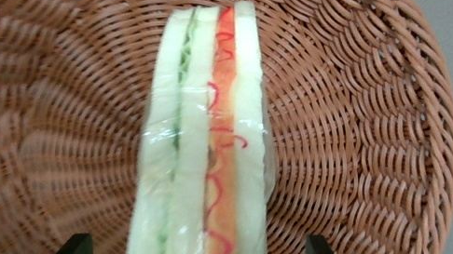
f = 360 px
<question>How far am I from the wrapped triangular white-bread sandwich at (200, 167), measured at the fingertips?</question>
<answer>The fingertips are 4.5 centimeters from the wrapped triangular white-bread sandwich at (200, 167).</answer>
